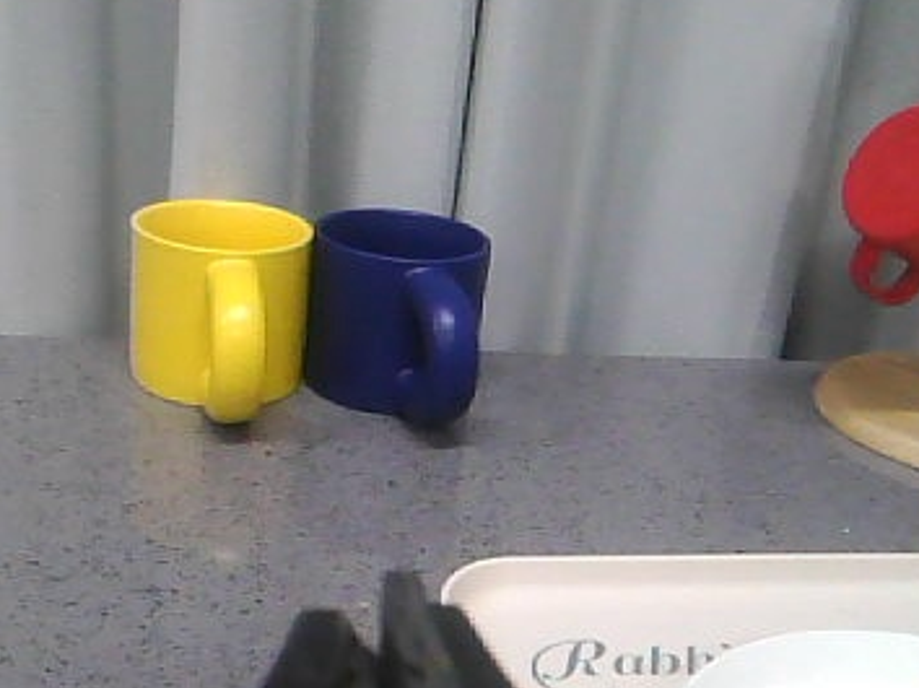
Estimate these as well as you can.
**The yellow mug located at <219, 297> doesn't move. Which way, right or left, does the blue mug located at <398, 279> need to travel in the image to reach it?**
Left.

**Compared to the tray located at <598, 639>, is the blue mug located at <398, 279> more to the left or to the right in this photo?**
Left.

**At a 0.1 metres opening, is the yellow mug located at <219, 297> too wide for the gripper fingers?**
Nope.

**Does the blue mug located at <398, 279> need to move down or up in the image so that it reaches the tray located at <598, 639>?**
Down.

**With the yellow mug located at <219, 297> as the reference, is the tray located at <598, 639> down or up on screen?**
Down.

